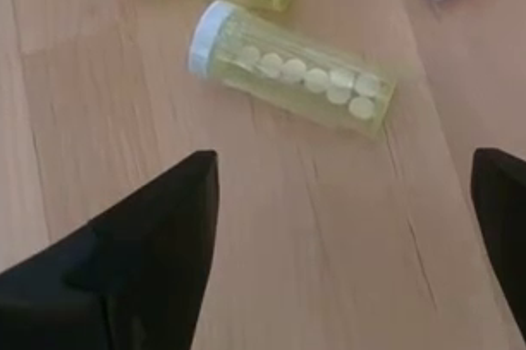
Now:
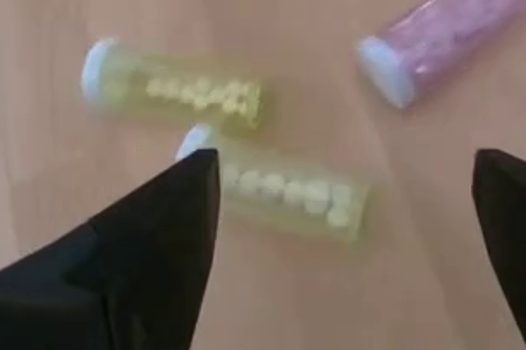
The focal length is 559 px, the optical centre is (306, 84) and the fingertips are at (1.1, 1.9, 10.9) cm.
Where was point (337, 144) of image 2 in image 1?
[366, 33]
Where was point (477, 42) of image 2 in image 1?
out of view
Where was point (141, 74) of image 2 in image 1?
out of view
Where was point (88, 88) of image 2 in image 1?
out of view
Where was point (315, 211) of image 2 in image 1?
[337, 101]
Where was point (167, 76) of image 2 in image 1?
out of view
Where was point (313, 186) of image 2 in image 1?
[337, 73]
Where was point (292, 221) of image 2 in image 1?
[312, 109]
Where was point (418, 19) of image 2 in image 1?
out of view
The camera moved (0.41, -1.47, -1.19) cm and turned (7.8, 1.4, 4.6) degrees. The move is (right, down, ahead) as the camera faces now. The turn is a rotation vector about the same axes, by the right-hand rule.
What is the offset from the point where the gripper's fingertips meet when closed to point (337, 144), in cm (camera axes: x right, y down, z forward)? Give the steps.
Same point in image 1: (366, 33)
Lens distortion: small
With the camera's turn undone = (366, 33) rotated by (-7.8, -1.4, -4.6) degrees = (351, 105)
Parallax in y = 105 - 144 = -39 px
Pixels from centre = 105 - 84 = 21 px
Depth = (focal length × move down - pixels from centre × move ahead) / parallax = (559 × (-1.47) - 21 × (-1.19)) / (-39) = (-821.73 - (-24.99)) / (-39) = -796.74 / (-39) = 20.4 cm
Right of the camera = (x - centre x) × depth / focal length = (337 - 306) × 20.4 / 559 = 1.1 cm
Down from the camera = (y - centre y) × depth / focal length = (144 - 84) × 20.4 / 559 = 2.2 cm
Offset = (right, down, depth) - fingertips = (1.1, 2.2, 20.4) - (1.1, 1.9, 10.9) = (0.0, 0.3, 9.5) cm
Is that point where the fingertips would close? no
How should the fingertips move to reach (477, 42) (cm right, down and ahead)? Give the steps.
Same point in image 1: out of view, so can't triangulate
Depth by eye ≈ 18.6 cm
Right of the camera = (x - centre x) × depth / focal length = (477 - 306) × 18.6 / 559 = 5.7 cm
Down from the camera = (y - centre y) × depth / focal length = (42 - 84) × 18.6 / 559 = -1.4 cm
Offset = (right, down, depth) - fingertips = (5.7, -1.4, 18.6) - (1.1, 1.9, 10.9) = (4.6, -3.3, 7.7) cm
Is that point where the fingertips would close? no
